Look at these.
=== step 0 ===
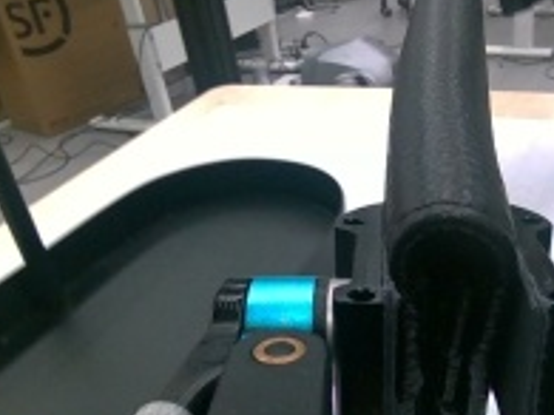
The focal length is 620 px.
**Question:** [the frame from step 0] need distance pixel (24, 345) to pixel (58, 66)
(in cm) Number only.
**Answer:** 232.2

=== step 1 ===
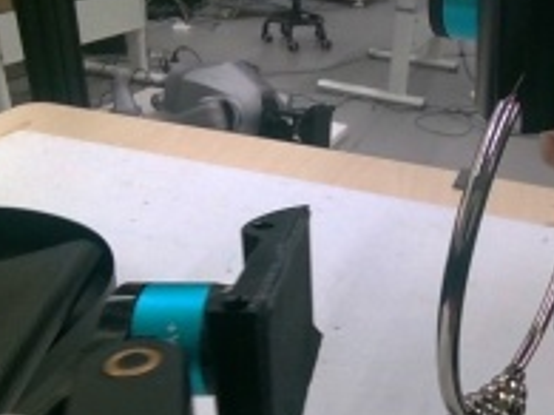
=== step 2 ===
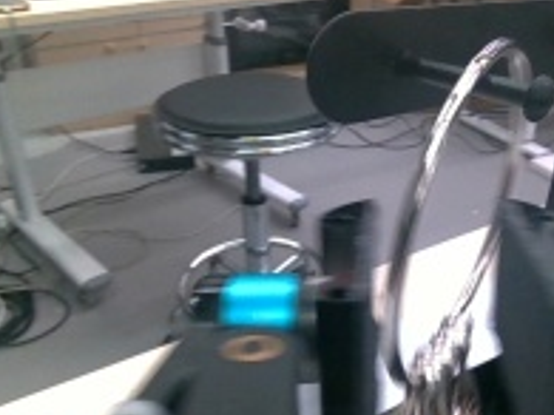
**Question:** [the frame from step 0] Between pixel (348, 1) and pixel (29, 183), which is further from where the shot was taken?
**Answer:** pixel (348, 1)

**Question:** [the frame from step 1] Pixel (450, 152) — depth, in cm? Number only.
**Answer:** 220.0

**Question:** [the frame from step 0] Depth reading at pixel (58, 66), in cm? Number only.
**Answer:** 249.3

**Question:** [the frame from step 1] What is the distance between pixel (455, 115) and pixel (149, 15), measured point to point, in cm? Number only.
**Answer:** 187.0

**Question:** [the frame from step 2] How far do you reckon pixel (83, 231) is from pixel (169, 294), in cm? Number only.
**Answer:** 40.5

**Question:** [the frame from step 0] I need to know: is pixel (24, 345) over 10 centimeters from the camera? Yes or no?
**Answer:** yes

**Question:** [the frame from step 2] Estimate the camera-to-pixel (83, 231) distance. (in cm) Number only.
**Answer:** 175.2

